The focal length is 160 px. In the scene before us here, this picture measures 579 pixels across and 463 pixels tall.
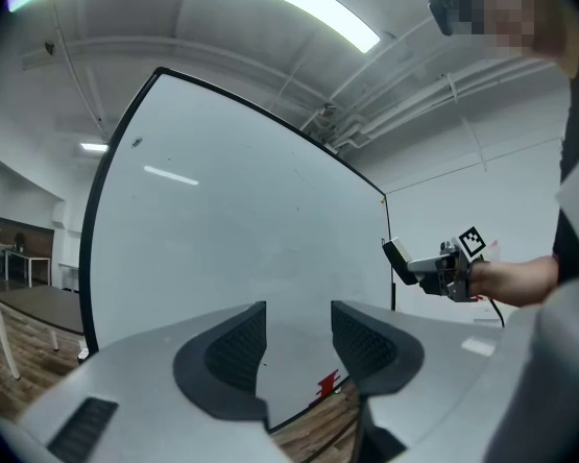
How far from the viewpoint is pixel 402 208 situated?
1.708m

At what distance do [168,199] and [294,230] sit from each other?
0.287 metres

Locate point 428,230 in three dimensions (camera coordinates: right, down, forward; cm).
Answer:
(155.3, 0.5, 142.0)

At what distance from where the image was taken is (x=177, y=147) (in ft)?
0.805

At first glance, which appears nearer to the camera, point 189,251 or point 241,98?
point 189,251

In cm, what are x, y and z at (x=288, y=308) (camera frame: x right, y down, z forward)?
(-0.3, 18.6, 36.1)

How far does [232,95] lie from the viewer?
321mm

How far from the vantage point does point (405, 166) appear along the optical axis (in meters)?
1.664

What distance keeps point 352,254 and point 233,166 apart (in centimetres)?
49.9

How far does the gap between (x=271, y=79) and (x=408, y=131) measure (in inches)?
78.36

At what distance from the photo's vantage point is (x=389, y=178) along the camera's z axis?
1.862m

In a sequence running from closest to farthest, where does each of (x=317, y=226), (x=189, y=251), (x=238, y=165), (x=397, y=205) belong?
(x=189, y=251) → (x=238, y=165) → (x=317, y=226) → (x=397, y=205)

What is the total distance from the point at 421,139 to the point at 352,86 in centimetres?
119.4

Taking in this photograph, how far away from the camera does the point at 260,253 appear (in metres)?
0.336

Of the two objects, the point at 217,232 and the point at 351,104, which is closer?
the point at 217,232

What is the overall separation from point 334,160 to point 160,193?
0.585 meters

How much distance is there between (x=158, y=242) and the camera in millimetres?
217

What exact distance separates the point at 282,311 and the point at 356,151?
278.2cm

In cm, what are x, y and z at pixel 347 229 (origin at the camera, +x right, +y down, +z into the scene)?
(22.2, -0.5, 57.5)

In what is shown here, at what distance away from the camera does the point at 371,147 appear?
2105mm

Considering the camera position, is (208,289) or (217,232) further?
(217,232)

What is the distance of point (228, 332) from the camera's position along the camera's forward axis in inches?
2.51

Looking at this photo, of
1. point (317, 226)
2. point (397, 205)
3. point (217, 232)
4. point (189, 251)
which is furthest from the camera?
point (397, 205)
